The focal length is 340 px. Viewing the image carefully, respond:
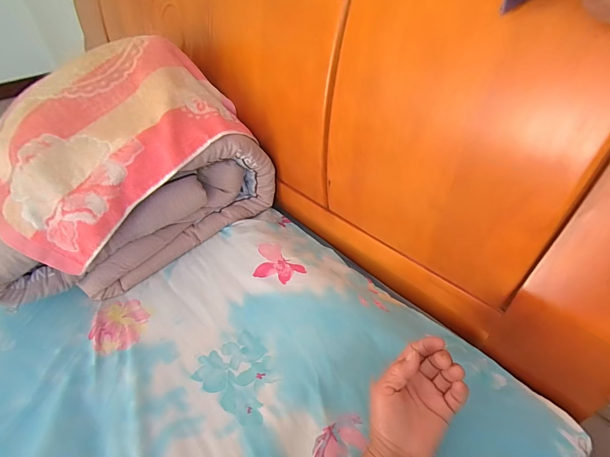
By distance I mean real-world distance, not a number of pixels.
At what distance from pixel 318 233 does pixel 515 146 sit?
392 mm

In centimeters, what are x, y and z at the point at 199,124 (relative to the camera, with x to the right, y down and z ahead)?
(-17.4, -16.9, 55.4)

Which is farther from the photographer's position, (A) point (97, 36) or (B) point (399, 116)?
(A) point (97, 36)

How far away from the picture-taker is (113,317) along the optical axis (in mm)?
512

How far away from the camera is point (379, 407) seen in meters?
0.34

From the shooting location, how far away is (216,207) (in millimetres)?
659

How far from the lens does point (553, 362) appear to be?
17.04 inches

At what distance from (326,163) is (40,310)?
519 mm

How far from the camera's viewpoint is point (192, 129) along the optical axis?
21.51 inches

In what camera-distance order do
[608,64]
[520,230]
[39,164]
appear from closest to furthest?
[608,64] → [520,230] → [39,164]

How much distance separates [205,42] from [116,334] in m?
0.58

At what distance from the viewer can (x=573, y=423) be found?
0.43m

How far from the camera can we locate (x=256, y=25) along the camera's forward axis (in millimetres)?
566

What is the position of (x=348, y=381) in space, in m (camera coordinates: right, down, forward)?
(0.055, 0.197, 0.430)

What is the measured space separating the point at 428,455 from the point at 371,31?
479mm

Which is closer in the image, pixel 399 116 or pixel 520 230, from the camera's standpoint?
pixel 520 230

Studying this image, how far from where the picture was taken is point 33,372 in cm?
42.6

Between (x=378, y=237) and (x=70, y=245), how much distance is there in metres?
0.46

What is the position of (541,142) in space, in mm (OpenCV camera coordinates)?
(220, -80, 336)

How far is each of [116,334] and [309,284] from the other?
0.985ft

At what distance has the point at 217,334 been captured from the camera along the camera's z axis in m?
0.47

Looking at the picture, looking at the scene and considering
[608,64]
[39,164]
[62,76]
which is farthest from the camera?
[62,76]

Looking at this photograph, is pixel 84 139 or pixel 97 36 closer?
pixel 84 139
